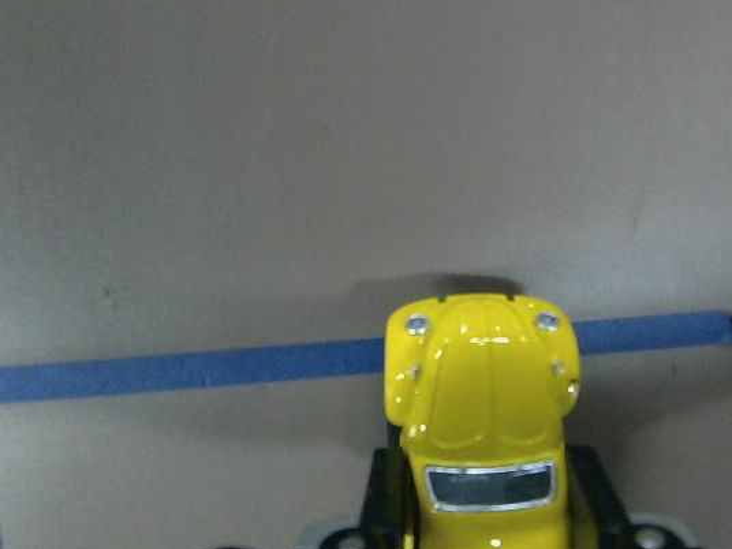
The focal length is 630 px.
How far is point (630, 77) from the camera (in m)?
0.18
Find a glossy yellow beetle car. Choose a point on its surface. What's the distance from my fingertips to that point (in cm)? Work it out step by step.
Where the fingertips would meet: pixel (489, 479), depth ≈ 16.0 cm
Glossy yellow beetle car: pixel (481, 365), depth ≈ 14.3 cm
Ahead = object depth − fingertip depth = 14.3 − 16.0 = -1.7 cm
Right of the fingertips ≈ -0.3 cm
Down from the fingertips ≈ -3.2 cm
Total distance = √(ahead² + right² + down²) = √((-1.7)² + (-0.3)² + (-3.2)²) = 3.6 cm
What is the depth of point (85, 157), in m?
0.17
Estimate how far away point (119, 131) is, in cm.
16.6
